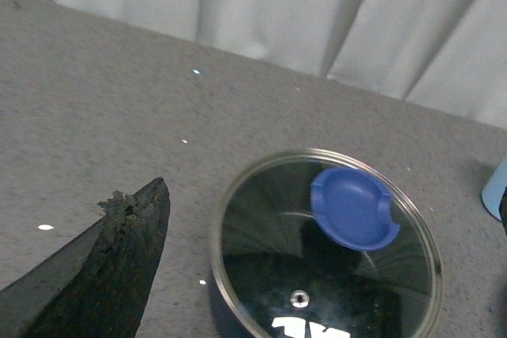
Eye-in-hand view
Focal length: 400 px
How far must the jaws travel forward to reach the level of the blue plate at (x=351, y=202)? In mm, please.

119 mm.

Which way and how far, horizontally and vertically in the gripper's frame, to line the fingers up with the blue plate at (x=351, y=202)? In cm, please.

2.7 cm to the right / 10.8 cm down.

